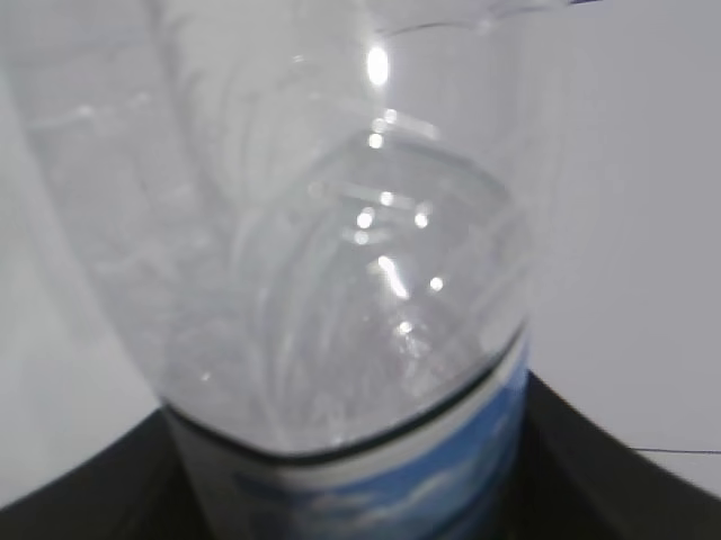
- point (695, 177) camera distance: 28.1 cm
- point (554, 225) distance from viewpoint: 30.6 cm
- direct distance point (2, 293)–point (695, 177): 35.6 cm
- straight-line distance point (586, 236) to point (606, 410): 10.2 cm
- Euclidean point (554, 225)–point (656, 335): 8.0 cm
